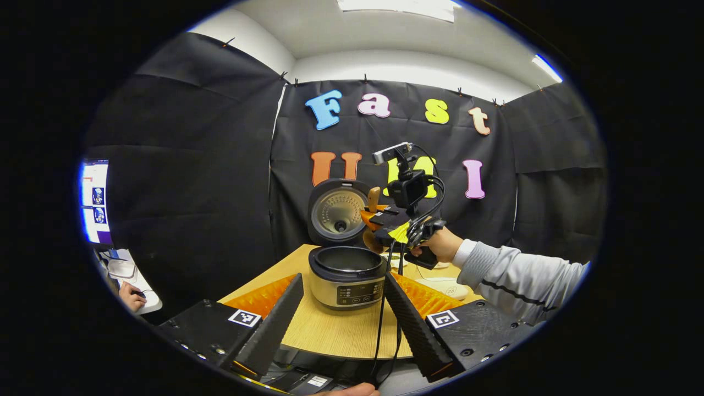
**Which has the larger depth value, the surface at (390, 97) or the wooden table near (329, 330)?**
surface at (390, 97)

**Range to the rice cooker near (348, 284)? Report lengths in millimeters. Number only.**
356

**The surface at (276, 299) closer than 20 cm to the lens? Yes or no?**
yes

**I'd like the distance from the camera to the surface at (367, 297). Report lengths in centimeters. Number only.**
38.1

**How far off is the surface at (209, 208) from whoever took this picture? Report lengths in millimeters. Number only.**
634

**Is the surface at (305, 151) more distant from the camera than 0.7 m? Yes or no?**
yes

